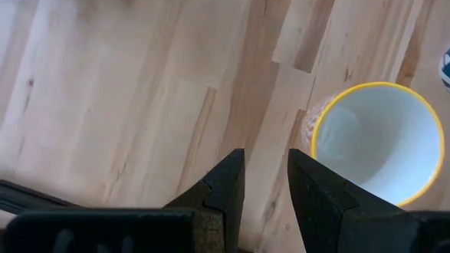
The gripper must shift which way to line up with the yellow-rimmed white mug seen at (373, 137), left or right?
Right
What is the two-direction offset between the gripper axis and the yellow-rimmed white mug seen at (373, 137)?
12.4 cm to the right, 5.5 cm down
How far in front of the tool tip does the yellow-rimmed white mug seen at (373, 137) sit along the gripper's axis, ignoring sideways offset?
14.4 cm
